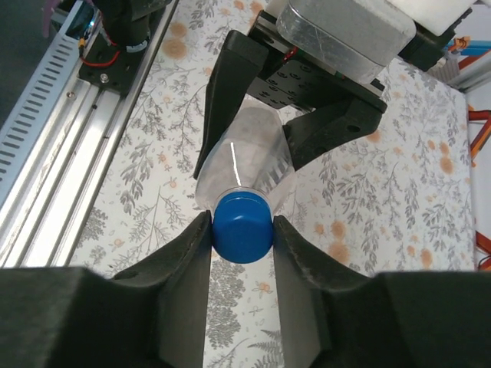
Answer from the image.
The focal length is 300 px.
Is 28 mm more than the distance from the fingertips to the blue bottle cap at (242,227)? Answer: Yep.
